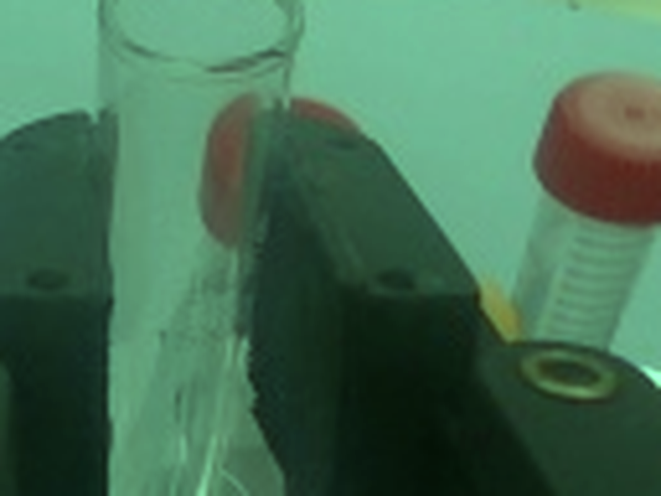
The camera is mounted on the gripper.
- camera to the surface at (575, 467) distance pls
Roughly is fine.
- I'd estimate 0.07 meters.
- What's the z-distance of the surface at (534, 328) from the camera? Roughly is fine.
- The depth is 0.18 meters.
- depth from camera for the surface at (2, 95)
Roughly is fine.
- About 0.37 meters from the camera.
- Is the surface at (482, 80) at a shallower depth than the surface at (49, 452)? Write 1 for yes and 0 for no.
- 0
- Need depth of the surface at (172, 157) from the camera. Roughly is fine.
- I'd estimate 0.09 meters.
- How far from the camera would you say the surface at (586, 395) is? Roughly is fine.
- Somewhere near 0.08 meters.
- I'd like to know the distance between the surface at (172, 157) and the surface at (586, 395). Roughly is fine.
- About 0.03 meters apart.
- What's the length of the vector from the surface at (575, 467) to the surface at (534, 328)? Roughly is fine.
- Best guess: 0.11 meters.
